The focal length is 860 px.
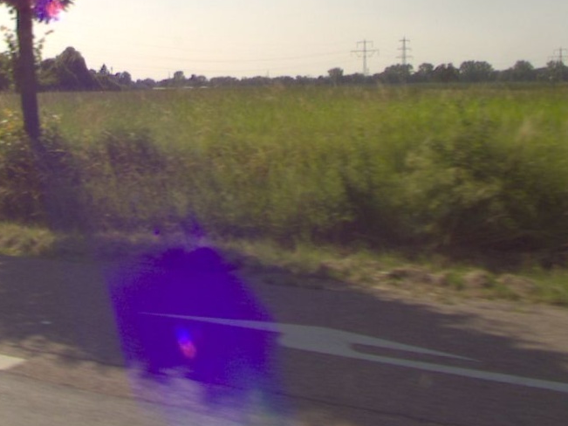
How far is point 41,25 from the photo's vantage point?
11.9m

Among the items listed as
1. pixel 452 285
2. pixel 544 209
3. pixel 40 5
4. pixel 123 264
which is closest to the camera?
pixel 452 285

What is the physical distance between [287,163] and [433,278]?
3472 mm

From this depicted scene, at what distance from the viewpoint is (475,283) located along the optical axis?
8.34 meters

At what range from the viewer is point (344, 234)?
10.5 meters

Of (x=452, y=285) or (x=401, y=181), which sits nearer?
(x=452, y=285)

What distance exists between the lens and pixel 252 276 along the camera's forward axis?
8.70 metres

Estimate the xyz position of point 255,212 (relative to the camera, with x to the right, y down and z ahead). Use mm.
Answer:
(-378, -2, 10796)

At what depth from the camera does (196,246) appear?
32.9ft

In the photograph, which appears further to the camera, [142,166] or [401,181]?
[142,166]

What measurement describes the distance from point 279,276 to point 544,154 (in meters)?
3.98

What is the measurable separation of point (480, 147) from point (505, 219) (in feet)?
3.00

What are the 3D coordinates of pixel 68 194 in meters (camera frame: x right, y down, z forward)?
(-2.94, -0.22, 11.47)

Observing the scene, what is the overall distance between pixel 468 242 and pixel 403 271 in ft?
5.19

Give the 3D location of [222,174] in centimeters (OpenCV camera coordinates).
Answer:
(-82, -49, 1138)

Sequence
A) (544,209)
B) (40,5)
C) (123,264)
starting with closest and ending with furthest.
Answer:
(123,264)
(544,209)
(40,5)

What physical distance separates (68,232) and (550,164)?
5842 mm

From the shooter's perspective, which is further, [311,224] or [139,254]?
[311,224]

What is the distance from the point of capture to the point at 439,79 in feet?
64.0

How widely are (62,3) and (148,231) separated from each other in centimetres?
376

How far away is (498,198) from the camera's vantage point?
10.3 m

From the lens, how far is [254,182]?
11381mm

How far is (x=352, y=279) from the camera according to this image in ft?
28.4
